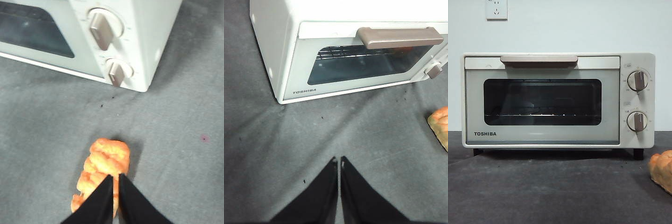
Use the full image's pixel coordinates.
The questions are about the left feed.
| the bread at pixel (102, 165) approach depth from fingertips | 15.8 cm |
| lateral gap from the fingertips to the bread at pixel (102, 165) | 1.6 cm to the left |
